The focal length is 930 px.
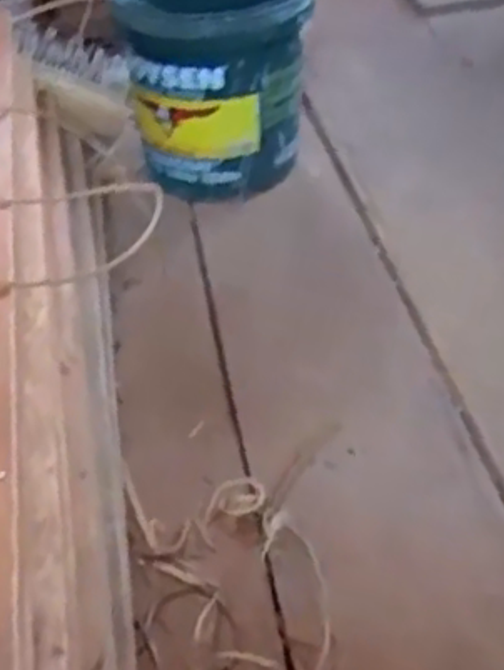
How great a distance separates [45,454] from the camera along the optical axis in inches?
30.07

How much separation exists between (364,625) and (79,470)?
33.1cm

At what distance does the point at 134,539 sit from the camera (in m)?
1.024

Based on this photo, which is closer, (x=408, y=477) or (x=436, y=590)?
(x=436, y=590)

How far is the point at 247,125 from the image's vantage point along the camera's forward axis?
141.9cm

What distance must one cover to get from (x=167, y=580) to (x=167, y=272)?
571 millimetres

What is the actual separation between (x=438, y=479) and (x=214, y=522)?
0.254 m

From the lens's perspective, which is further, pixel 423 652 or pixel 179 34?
pixel 179 34

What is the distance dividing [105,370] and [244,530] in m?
0.240

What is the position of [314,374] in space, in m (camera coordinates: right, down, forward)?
(0.078, 0.049, 1.198)

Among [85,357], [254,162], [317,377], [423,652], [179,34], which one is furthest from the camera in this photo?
[254,162]

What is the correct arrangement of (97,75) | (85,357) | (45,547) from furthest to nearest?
(97,75) → (85,357) → (45,547)

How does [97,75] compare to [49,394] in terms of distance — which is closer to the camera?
[49,394]

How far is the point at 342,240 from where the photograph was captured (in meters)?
1.443

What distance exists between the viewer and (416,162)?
1647 mm

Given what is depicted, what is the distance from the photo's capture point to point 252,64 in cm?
136.8

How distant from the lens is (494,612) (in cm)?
94.8

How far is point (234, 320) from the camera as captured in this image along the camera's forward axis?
1281 millimetres

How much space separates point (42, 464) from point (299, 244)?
2.545ft

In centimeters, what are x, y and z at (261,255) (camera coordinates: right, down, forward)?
(1.2, -12.0, 140.9)

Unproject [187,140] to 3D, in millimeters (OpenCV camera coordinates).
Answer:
(-102, -307, 1454)

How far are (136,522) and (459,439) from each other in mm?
386

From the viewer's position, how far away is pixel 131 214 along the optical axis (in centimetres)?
137.5
